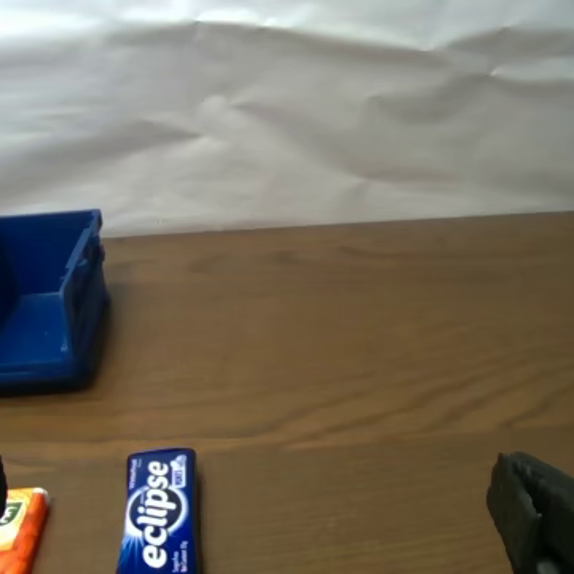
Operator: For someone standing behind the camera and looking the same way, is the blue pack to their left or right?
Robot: Left
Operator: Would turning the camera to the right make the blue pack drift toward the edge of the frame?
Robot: Yes
